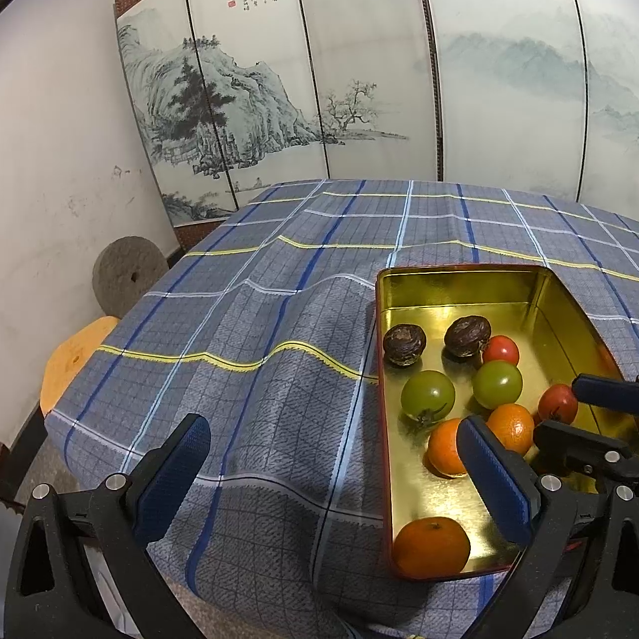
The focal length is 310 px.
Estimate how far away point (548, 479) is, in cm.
6.4
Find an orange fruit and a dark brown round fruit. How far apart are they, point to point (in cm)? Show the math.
Orange fruit: pixel (443, 449), depth ≈ 16.1 cm
Dark brown round fruit: pixel (404, 341), depth ≈ 23.3 cm
Offset in the image plane ≈ 6.2 cm
Depth offset = 23.3 - 16.1 = 7.2 cm
Straight-line distance = √(offset in the image plane² + depth offset²) = √(6.2² + 7.2²) = 9.5 cm
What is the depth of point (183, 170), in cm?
129.1
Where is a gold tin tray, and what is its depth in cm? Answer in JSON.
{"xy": [525, 303], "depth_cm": 27.0}
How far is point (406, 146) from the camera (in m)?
0.864
